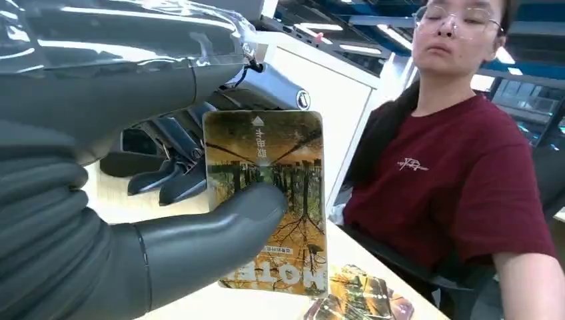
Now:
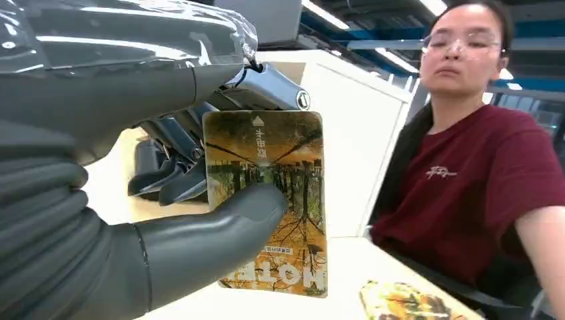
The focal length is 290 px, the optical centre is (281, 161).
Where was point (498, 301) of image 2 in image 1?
[453, 283]
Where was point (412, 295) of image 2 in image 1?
[357, 277]
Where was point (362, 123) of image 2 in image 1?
[327, 108]
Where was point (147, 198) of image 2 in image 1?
[112, 174]
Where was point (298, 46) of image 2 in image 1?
[263, 26]
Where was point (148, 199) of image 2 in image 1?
[113, 175]
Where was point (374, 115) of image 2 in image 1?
[341, 100]
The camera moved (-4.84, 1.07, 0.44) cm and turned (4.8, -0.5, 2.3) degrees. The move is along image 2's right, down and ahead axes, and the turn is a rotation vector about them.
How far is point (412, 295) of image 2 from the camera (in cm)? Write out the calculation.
Same point in image 1: (357, 277)
Lens distortion: small
Corrected for the turn = (357, 277) rotated by (-4.8, 0.5, -2.3) degrees = (368, 303)
Disparity in x = 368 - 412 = -44 px
Pixels from centre = 368 - 281 = 87 px
Depth = (focal length * move right - pixels from centre * move ahead) / disparity = (290 * (-4.84) - 87 * 0.44) / (-44) = (-1403.6 - 38.28) / (-44) = -1441.88 / (-44) = 32.8 cm
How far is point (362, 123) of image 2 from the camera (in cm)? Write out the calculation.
Same point in image 1: (327, 108)
Lens distortion: small
Corrected for the turn = (327, 108) rotated by (-4.8, 0.5, -2.3) degrees = (327, 131)
Disparity in x = 327 - 362 = -35 px
Pixels from centre = 327 - 281 = 46 px
Depth = (focal length * move right - pixels from centre * move ahead) / disparity = (290 * (-4.84) - 46 * 0.44) / (-35) = (-1403.6 - 20.24) / (-35) = -1423.84 / (-35) = 40.7 cm
